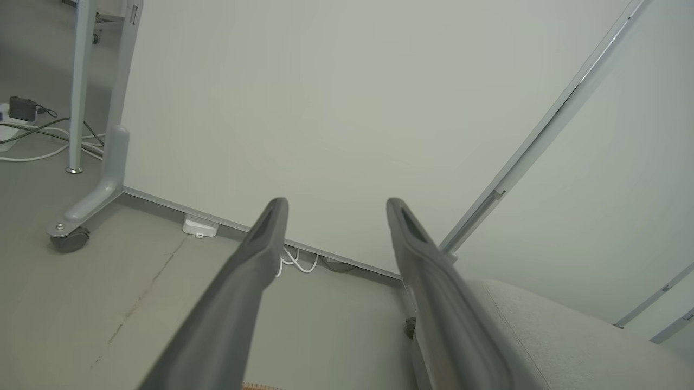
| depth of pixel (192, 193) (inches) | 28.6 |
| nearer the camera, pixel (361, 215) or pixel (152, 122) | pixel (152, 122) |
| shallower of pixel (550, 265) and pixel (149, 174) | pixel (149, 174) |
